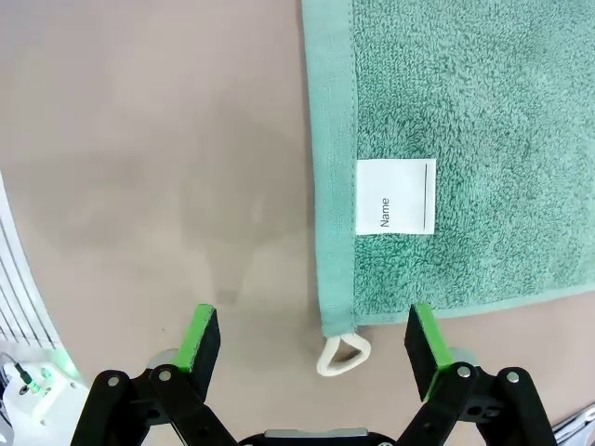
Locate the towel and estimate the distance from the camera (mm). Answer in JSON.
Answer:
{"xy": [465, 138], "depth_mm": 127}

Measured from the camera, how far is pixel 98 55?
0.11 metres

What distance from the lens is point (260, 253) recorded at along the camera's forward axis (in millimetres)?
148

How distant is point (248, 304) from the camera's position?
15.9cm

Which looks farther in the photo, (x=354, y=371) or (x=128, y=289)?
(x=354, y=371)

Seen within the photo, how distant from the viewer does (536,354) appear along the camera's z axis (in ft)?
0.59

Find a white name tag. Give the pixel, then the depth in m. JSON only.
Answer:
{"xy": [394, 197], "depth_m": 0.137}

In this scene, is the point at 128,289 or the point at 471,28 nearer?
the point at 471,28

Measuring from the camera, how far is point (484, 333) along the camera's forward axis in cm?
16.9

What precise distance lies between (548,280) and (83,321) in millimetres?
273

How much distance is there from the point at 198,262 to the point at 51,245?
8.8 centimetres

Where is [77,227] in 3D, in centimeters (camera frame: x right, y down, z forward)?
(-11.1, -0.2, 14.4)

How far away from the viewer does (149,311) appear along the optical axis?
162 millimetres

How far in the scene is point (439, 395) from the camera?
80 millimetres

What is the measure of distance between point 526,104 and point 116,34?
180 millimetres

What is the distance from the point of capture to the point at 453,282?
0.15 meters

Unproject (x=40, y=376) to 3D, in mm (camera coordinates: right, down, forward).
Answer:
(-362, 204, 338)

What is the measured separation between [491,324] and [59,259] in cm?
24.4

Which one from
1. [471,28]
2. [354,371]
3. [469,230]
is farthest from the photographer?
[354,371]
